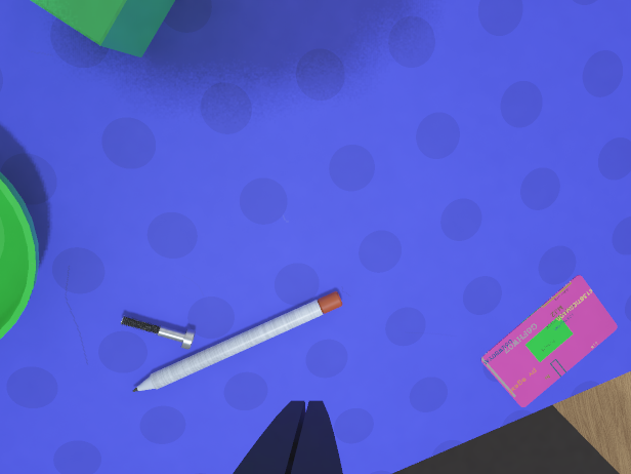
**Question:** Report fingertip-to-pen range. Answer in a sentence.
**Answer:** The pen lies roughly 0.210 m from the fingertips.

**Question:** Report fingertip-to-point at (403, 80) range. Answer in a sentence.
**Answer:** The point at (403, 80) lies roughly 0.230 m from the fingertips.

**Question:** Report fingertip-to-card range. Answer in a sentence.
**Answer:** The card lies roughly 0.291 m from the fingertips.

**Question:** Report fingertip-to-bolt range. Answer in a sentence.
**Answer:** The bolt lies roughly 0.215 m from the fingertips.

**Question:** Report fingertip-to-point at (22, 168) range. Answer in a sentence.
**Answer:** The point at (22, 168) lies roughly 0.239 m from the fingertips.

